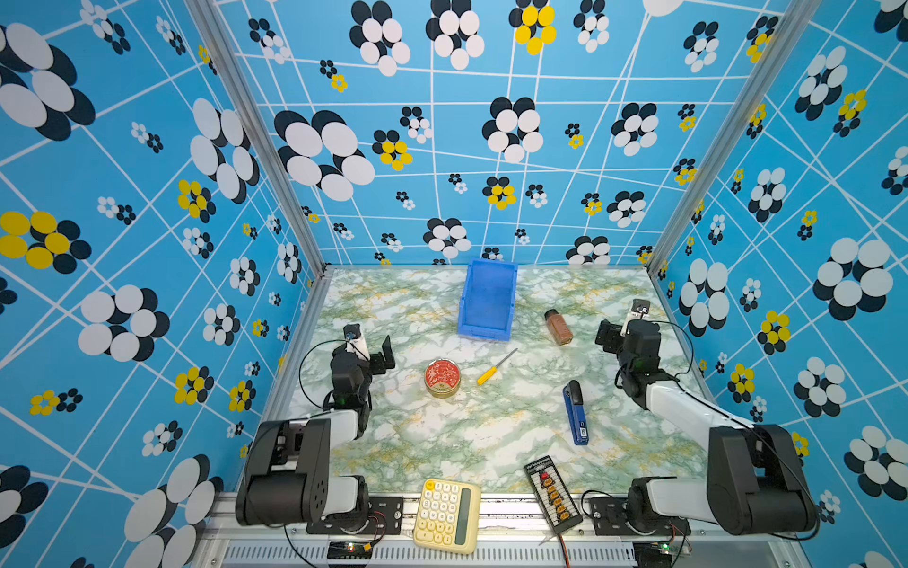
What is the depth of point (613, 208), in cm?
109.0
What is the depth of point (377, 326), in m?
1.077
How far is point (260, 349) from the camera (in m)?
0.918
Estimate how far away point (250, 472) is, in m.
0.443
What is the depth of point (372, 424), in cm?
88.0
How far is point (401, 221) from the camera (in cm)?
112.8
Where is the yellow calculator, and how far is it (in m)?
(447, 518), 0.730 m
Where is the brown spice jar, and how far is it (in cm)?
(557, 324), 102.9 cm
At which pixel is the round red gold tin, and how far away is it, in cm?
(442, 377), 92.0 cm
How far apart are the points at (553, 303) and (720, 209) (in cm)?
51.2
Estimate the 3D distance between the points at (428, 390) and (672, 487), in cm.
56.0
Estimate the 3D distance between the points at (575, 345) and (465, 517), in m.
0.545
